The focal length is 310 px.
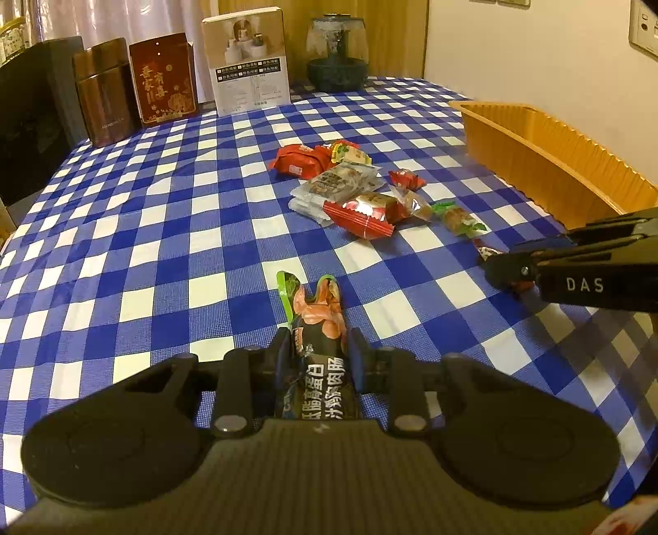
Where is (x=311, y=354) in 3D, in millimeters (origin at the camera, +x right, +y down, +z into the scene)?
(-4, 43, 134)

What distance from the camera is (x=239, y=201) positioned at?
28.0 cm

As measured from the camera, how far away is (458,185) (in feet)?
0.955

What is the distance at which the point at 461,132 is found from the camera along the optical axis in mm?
406

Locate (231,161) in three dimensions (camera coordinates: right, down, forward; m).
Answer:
(-0.106, -0.118, 0.344)

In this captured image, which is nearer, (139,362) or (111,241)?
(139,362)

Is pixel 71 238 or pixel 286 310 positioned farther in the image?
pixel 71 238

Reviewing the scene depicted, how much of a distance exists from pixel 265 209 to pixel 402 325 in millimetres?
160

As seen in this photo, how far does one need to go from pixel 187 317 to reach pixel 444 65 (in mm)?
774

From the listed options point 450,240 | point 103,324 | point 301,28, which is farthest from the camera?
point 301,28

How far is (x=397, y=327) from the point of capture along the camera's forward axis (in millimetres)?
176

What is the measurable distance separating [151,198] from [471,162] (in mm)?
373

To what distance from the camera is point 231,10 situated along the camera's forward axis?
1.460 ft

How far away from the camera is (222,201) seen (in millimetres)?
280

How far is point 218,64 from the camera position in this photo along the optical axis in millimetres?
417

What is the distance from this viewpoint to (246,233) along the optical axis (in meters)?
0.244

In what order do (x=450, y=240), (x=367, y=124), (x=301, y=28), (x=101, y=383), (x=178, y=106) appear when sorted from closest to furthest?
(x=101, y=383) < (x=450, y=240) < (x=367, y=124) < (x=178, y=106) < (x=301, y=28)

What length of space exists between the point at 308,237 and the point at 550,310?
195 mm

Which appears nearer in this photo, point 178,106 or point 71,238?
point 71,238

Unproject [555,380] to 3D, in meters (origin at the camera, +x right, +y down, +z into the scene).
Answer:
(0.145, 0.074, 0.136)

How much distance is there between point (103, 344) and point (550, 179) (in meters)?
0.399

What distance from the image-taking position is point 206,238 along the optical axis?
0.787 ft

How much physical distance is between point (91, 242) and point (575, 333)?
417mm
